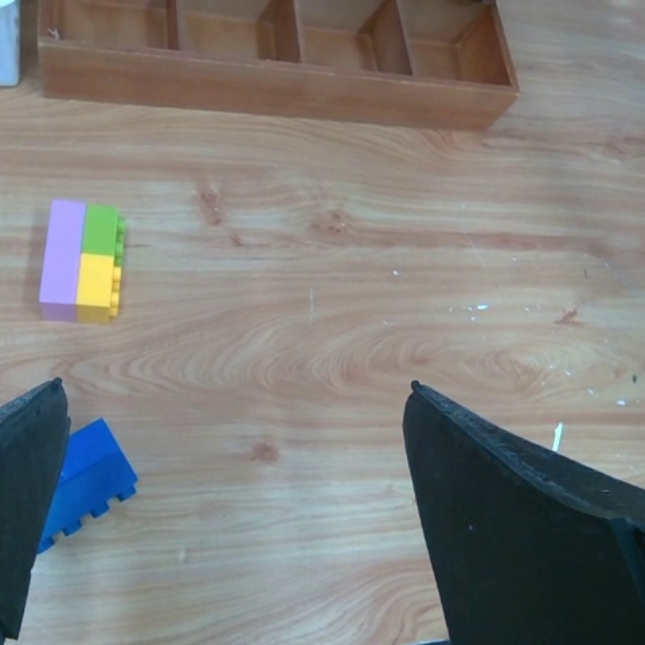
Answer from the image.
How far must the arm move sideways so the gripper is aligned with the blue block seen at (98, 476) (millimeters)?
72 mm left
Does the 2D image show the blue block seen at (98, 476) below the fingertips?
yes
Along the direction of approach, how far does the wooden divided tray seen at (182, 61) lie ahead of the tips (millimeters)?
290 mm
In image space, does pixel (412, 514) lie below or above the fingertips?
below
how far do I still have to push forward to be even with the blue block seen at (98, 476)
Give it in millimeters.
47 mm
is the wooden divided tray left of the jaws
yes
